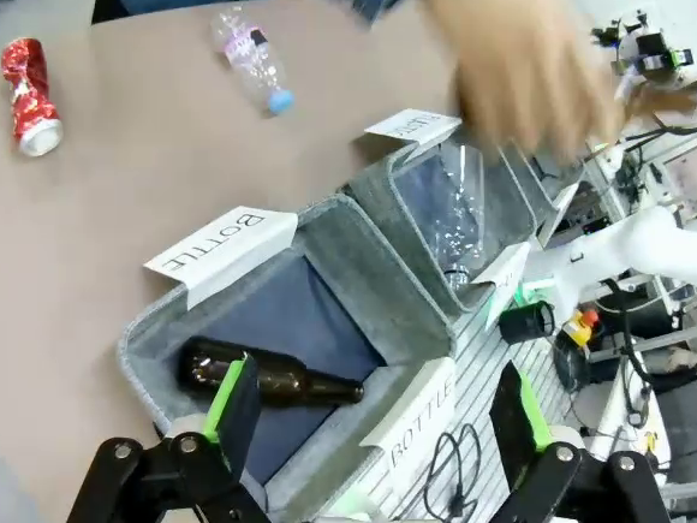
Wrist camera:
For this photo, is the BOTTLE basket at (322,232) or the red can at (27,82) closer to the camera?
=> red can
Let me know whether the surface at (224,103) is farther from the camera than 81cm.
=> No.
Distance of the surface at (250,386) from the lens (cm)? Just the number.
=> 13.3
Checking: how far is the surface at (298,500) from the BOTTLE basket at (322,232) (cm)? Just the number.
=> 29.8
The surface at (148,197) closer than the surface at (345,296)?
=> Yes.
Has the surface at (561,207) got more than 200cm of space between it and the camera?
=> No.
